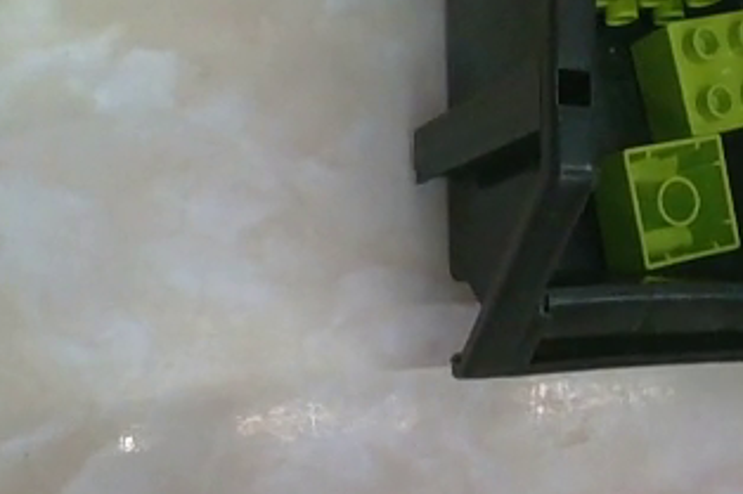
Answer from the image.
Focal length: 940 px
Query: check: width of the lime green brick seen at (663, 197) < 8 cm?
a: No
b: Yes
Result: b
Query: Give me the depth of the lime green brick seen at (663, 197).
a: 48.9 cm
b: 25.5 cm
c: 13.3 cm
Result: b
